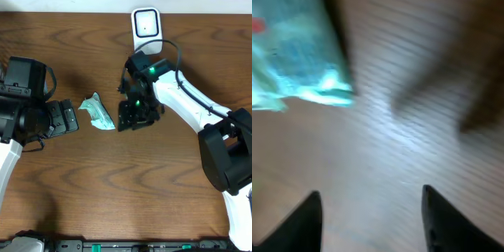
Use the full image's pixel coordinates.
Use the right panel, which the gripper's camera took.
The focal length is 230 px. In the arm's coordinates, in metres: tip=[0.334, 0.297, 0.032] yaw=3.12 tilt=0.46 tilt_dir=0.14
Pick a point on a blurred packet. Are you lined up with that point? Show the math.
Blurred packet: pixel (274, 59)
Spot straight below the gripper: (398, 154)
Gap right in the picture ≈ -0.041 m
Gap up in the picture ≈ 0.055 m
Picture right, in the arm's axes = (cos(yaw), sin(yaw)) = (cos(3.12), sin(3.12)) = (-1.000, 0.022)
Picture up, in the arm's axes = (-sin(yaw), cos(yaw)) = (-0.022, -1.000)
Move = gap right * picture right + gap up * picture up = -0.041 * (-1.000, 0.022) + 0.055 * (-0.022, -1.000) = (0.040, -0.056) m
Target = tip + move = (0.334, 0.297) + (0.040, -0.056) = (0.374, 0.241) m
Distance to move = sqrt(0.040^2 + (-0.056)^2) = 0.069 m
Lined up (within 0.02 m)? 0.069 >= 0.02, so no
